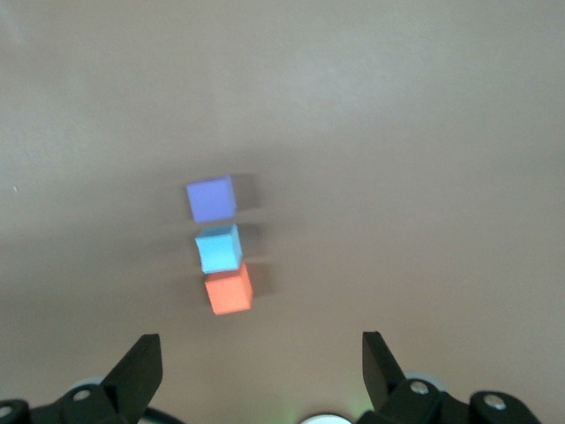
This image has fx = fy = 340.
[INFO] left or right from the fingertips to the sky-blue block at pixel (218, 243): left
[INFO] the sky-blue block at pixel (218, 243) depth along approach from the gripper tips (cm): 39
